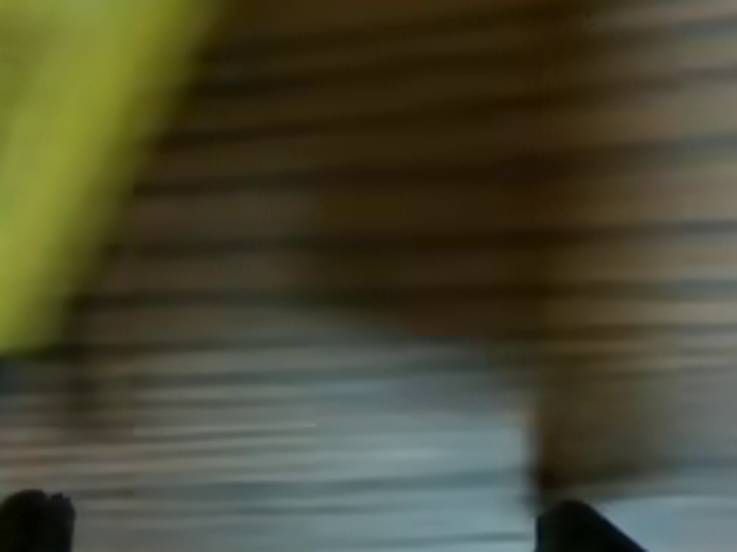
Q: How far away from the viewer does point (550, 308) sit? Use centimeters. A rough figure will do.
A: 10 cm.
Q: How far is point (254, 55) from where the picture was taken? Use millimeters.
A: 89 mm.
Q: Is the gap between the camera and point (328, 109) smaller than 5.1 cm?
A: Nope.
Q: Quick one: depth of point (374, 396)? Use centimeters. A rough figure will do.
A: 10 cm.
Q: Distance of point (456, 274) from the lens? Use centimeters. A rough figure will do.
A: 10 cm.
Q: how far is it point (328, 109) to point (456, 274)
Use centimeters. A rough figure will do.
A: 2 cm.
